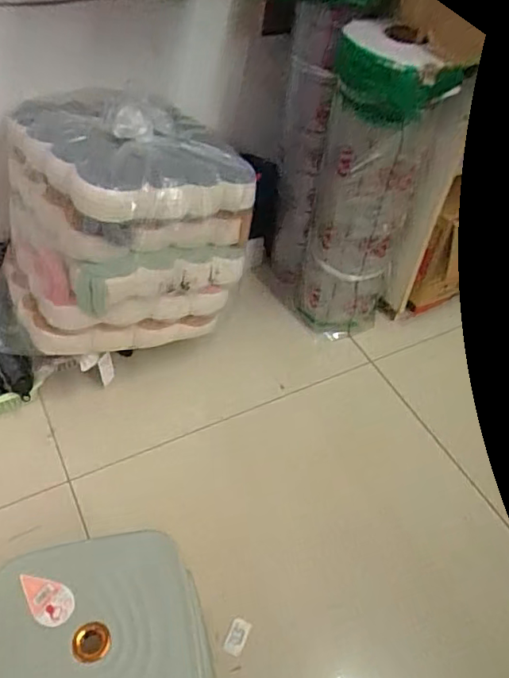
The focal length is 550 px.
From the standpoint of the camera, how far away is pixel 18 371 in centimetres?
121.2

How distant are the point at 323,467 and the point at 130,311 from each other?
0.59m

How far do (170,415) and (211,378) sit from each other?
0.472ft

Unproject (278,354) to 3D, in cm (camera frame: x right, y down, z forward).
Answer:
(6.3, 4.1, 146.7)

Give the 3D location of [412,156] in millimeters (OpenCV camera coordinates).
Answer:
(335, -388, 1163)

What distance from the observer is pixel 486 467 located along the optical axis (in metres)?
1.47

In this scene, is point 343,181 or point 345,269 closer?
point 343,181

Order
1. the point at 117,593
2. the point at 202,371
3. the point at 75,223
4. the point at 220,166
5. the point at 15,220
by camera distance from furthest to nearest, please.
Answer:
1. the point at 202,371
2. the point at 15,220
3. the point at 220,166
4. the point at 75,223
5. the point at 117,593

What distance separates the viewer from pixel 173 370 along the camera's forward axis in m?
1.38

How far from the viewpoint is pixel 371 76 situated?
105.9 centimetres

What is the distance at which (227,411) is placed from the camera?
52.59 inches

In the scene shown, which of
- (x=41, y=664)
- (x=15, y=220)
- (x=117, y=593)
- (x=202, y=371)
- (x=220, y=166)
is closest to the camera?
(x=41, y=664)

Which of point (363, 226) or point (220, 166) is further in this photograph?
point (363, 226)

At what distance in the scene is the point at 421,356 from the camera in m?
1.56

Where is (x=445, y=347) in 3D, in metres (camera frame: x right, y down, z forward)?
(0.547, 0.024, 1.572)

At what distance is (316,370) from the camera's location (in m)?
1.46

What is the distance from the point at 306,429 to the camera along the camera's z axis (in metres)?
1.36

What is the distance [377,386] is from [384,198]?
485mm

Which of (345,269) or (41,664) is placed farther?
(345,269)

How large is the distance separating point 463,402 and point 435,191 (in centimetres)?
59.5

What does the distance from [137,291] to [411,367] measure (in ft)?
2.71

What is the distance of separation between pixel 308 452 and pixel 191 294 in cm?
48.0

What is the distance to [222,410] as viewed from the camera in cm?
133.6
